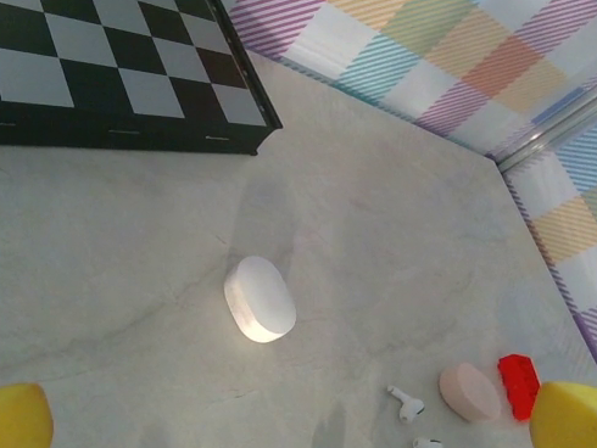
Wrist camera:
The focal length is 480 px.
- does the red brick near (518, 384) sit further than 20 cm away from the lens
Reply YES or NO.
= YES
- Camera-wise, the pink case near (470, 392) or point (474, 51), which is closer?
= pink case near (470, 392)
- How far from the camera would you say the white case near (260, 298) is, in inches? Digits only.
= 12.6
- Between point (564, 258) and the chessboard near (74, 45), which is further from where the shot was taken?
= point (564, 258)
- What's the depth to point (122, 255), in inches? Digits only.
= 11.9
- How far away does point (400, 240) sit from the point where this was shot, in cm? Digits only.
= 52.1
